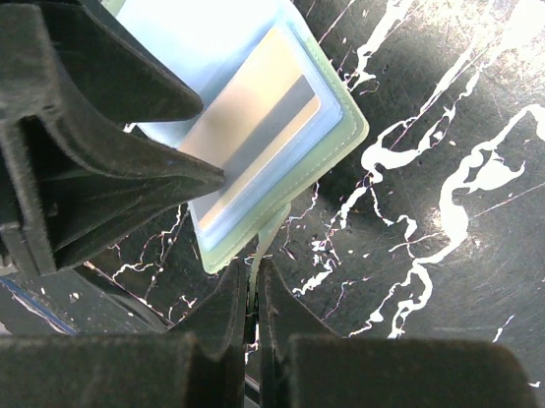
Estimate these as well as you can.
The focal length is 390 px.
What's the z-distance of the surface at (78, 281) from the camera? Reply in plain English.
Answer: Roughly 297 millimetres from the viewpoint.
What's the depth to the surface at (502, 271)? Reply in plain English.
Answer: About 191 millimetres from the camera.
Tell me whether the surface at (506, 23) is closer to the camera than the surface at (61, 359). Write 1 for yes and 0 for no.
Answer: 0
In the actual world, the surface at (477, 310) is how far from the surface at (61, 359)? Reply in plain English.
Answer: roughly 216 millimetres
Please tell me whether the surface at (419, 64) or the surface at (477, 310) is farther from the camera. Reply in plain English.
Answer: The surface at (477, 310).
Tell me the distance from the viewpoint to the surface at (417, 188). Reply in plain English.
Answer: I'd say 191 millimetres.
Checking: how far is the surface at (78, 281) from the surface at (506, 23)? Reply in plain English.
Answer: It's about 313 millimetres.
